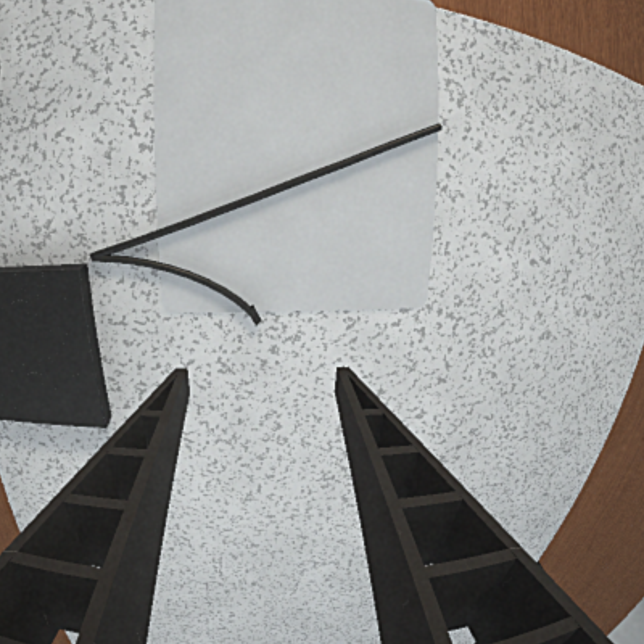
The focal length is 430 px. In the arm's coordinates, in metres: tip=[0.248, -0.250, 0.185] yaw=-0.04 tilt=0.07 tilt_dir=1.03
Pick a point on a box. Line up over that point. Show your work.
Box: pixel (36, 343)
Where the gripper would land: (250, 226)
Offset right in the picture ≈ -0.205 m
Offset up in the picture ≈ -0.101 m
Picture right, in the arm's axes = (cos(yaw), sin(yaw)) = (cos(-0.04), sin(-0.04)) = (0.999, -0.040)
Picture up, in the arm's axes = (-sin(yaw), cos(yaw)) = (0.040, 0.999)
Move = offset right * picture right + offset up * picture up = -0.205 * (0.999, -0.040) + (-0.101) * (0.040, 0.999) = (-0.209, -0.093) m
Goal = tip + move = (0.248, -0.250) + (-0.209, -0.093) = (0.039, -0.343) m
Length of the move = sqrt((-0.209)^2 + (-0.093)^2) = 0.229 m
Lined up before moving (within 0.02 m)? 0.229 >= 0.02, so no
